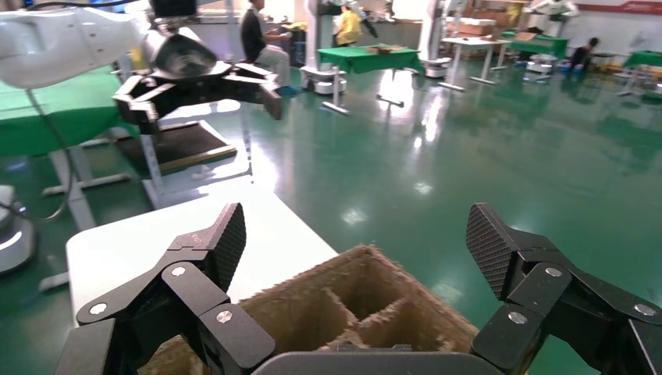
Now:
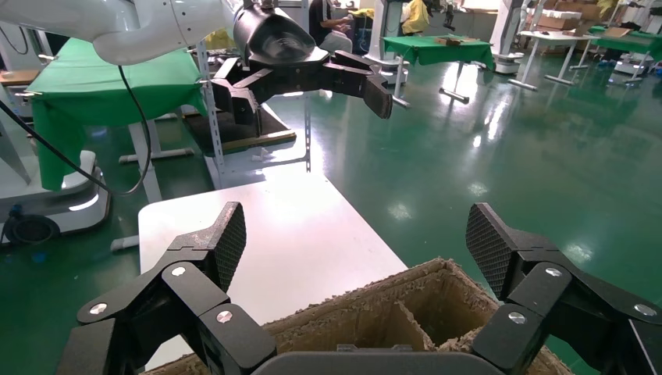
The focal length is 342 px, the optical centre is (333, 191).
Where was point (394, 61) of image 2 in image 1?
[331, 71]
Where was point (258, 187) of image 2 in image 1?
[197, 203]
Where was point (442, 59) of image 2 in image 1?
[375, 67]
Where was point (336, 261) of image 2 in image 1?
[280, 266]
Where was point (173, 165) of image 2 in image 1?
[108, 192]
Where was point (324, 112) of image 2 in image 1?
[266, 125]
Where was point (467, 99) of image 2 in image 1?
[402, 103]
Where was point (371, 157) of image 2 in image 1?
[316, 166]
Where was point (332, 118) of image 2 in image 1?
[275, 131]
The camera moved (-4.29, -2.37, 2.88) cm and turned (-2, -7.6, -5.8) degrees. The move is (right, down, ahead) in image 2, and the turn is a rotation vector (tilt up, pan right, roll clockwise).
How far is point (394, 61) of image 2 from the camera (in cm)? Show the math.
In image 1: (331, 71)
Lens distortion: small
Corrected for the turn = (331, 71) rotated by (2, 7.6, 5.8) degrees = (390, 59)
Shift in x = 390 - 394 = -4 px, too small to triangulate
Depth ≈ 429.3 cm
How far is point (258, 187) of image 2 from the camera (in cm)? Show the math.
In image 1: (197, 203)
Lens distortion: small
Corrected for the turn = (197, 203) rotated by (2, 7.6, 5.8) degrees = (247, 180)
Shift in x = 247 - 258 = -11 px
Pixels from centre = 247 - 333 = -86 px
Depth = (focal length × move right - pixels from centre × move ahead) / shift = (342 × (-4.29) - (-86) × 2.88) / (-11) = (-1467.18 - (-247.68)) / (-11) = -1219.5 / (-11) = 110.9 cm
